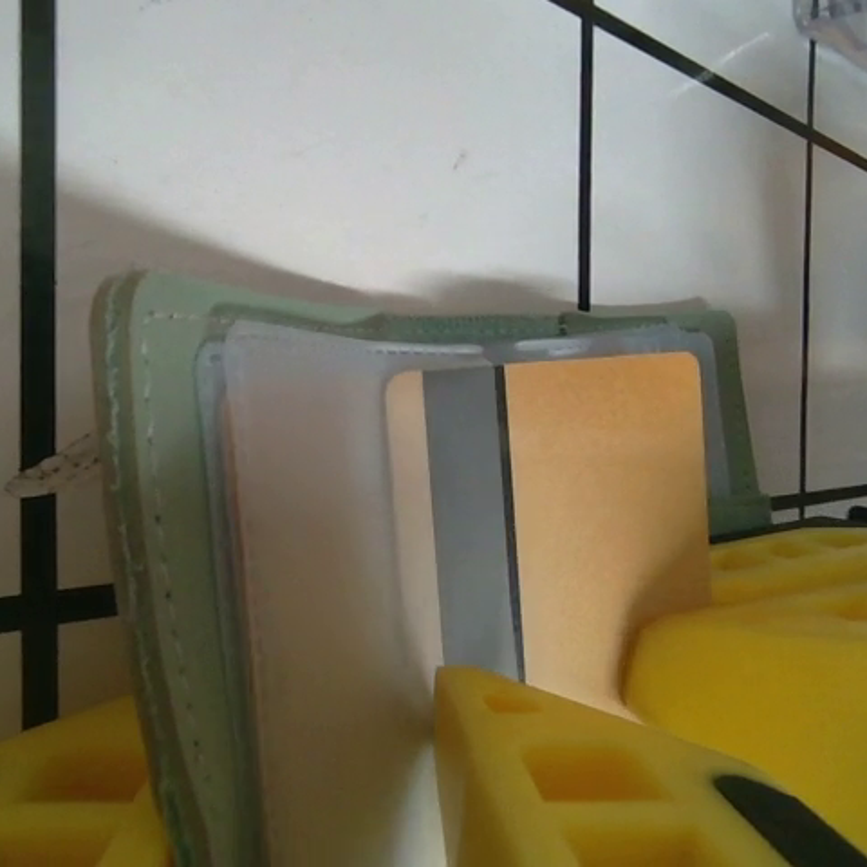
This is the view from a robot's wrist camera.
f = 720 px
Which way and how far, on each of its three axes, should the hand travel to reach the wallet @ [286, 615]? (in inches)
0.2 in left, then 0.9 in up, then 0.4 in back.
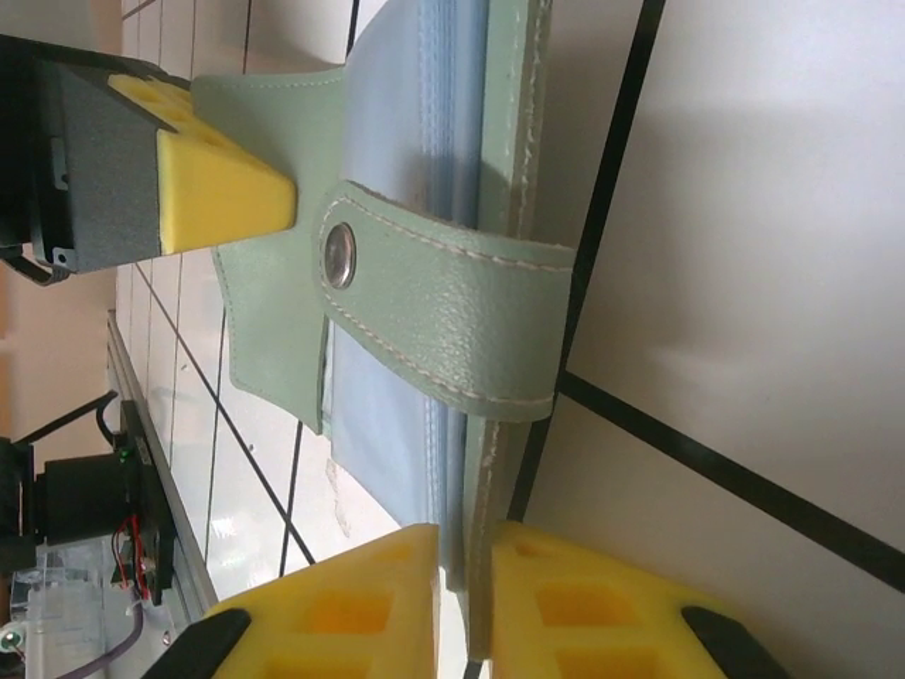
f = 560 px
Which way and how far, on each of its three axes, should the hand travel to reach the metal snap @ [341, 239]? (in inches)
0.7 in left, then 1.9 in up, then 0.5 in forward.
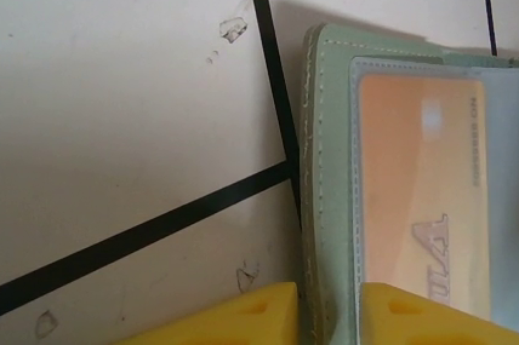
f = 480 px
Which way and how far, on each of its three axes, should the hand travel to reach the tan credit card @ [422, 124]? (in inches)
0.9 in right, then 0.9 in up, then 1.4 in forward.
